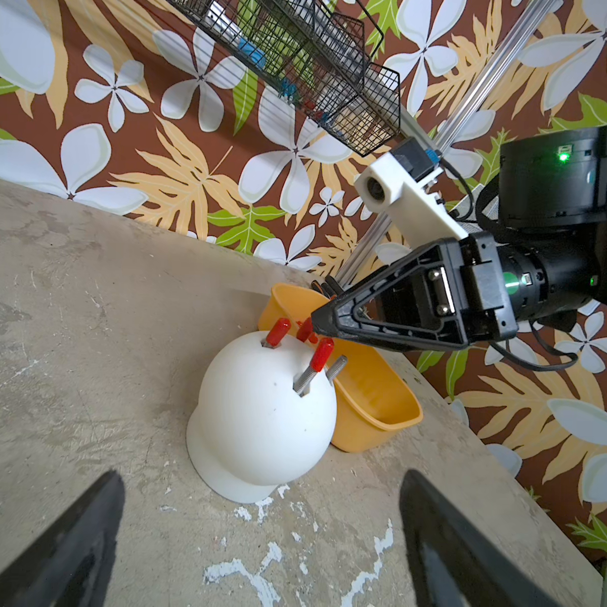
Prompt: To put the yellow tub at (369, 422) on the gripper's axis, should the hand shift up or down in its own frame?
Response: Down.

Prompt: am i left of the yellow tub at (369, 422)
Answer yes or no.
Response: Yes.

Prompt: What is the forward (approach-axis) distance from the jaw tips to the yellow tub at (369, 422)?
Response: Approx. 0.208m.

